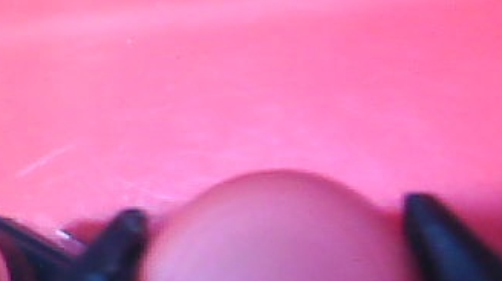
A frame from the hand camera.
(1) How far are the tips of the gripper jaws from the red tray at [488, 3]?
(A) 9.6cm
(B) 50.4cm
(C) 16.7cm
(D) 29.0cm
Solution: A
